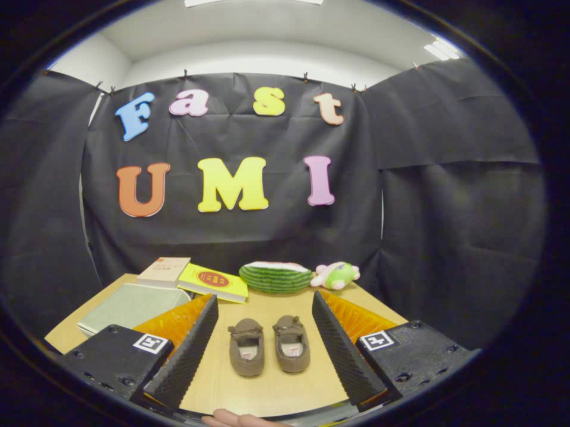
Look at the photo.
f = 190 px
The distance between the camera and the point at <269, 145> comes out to 1002 mm.
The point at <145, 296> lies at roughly 379 mm from the camera.
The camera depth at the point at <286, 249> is 1033 mm.
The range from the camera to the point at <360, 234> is 1128 mm.
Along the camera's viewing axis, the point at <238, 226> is 960 mm out.
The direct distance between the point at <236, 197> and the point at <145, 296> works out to 690 mm.
